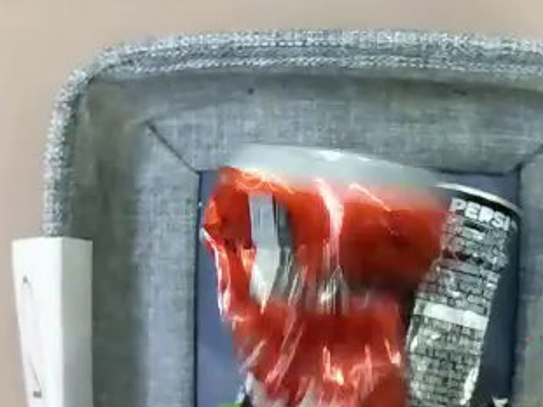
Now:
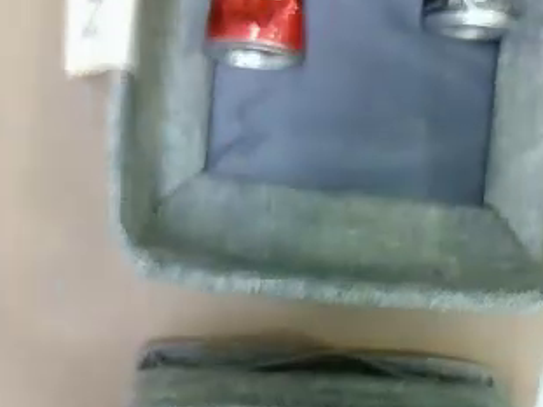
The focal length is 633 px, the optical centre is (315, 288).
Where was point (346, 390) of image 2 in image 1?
out of view
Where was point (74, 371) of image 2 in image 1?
out of view
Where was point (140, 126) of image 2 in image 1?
out of view
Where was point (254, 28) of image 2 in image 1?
out of view
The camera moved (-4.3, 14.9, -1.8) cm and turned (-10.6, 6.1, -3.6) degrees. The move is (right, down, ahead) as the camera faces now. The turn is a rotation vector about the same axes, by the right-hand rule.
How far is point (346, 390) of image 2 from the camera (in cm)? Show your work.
Same point in image 1: out of view, so can't triangulate
Depth: about 31.5 cm
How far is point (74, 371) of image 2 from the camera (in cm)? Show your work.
Same point in image 1: out of view, so can't triangulate
Depth: about 37.7 cm
